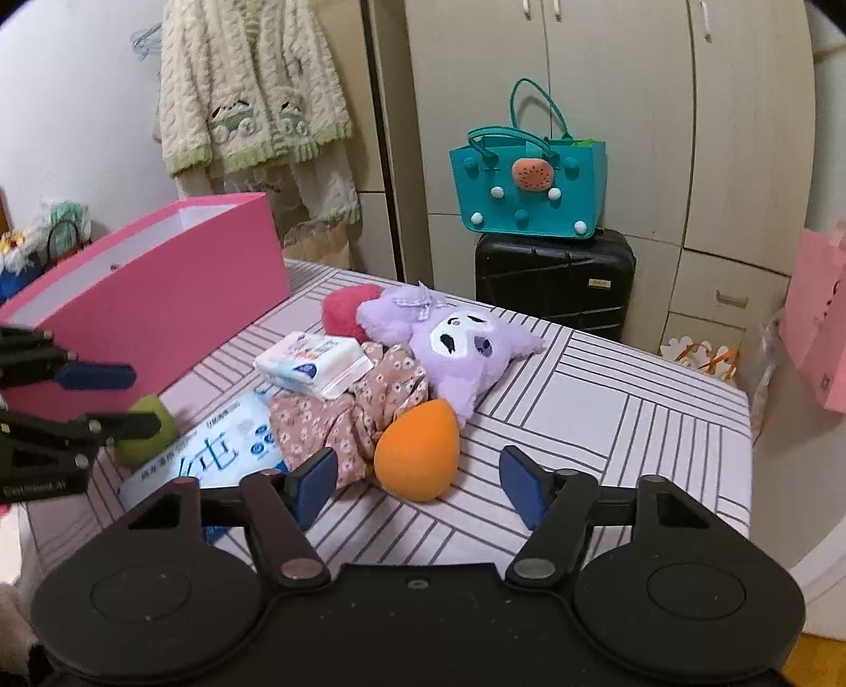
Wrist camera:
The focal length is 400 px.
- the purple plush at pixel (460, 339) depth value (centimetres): 23.3
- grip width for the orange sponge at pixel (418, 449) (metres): 0.039
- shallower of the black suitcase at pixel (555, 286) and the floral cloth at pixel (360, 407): floral cloth
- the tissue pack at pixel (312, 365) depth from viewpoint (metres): 0.224
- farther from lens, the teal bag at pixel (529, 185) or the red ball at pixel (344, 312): teal bag
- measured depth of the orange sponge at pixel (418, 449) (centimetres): 17.6
